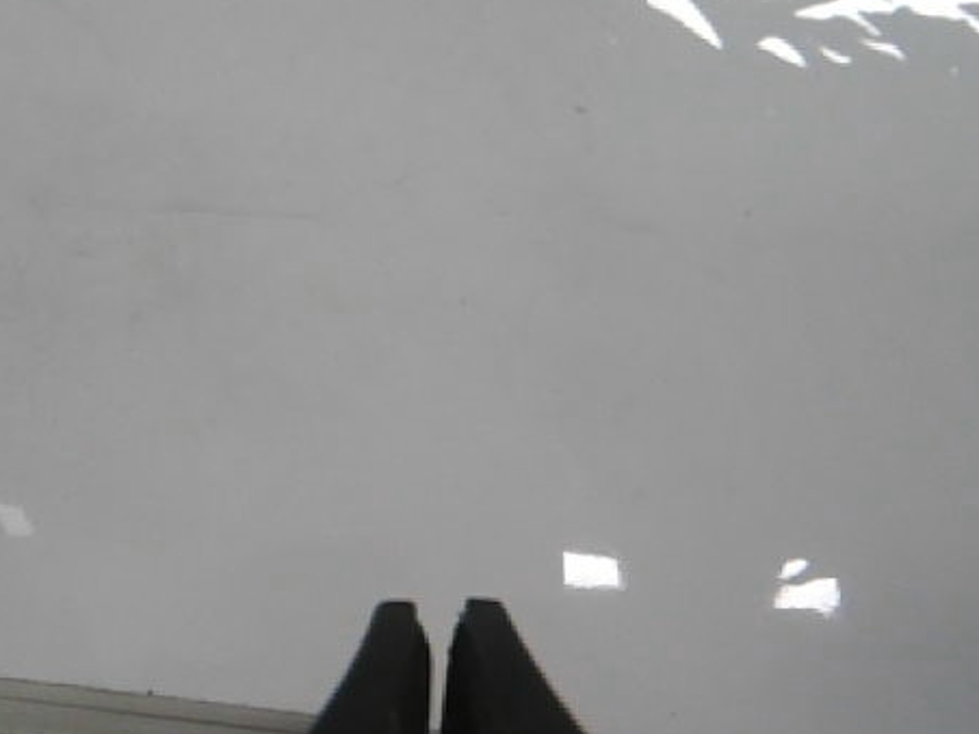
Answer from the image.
From the current fingertip position, the grey metal rail at pixel column 11, row 711 is reached by moving 6 cm left, 3 cm down and 4 cm forward.
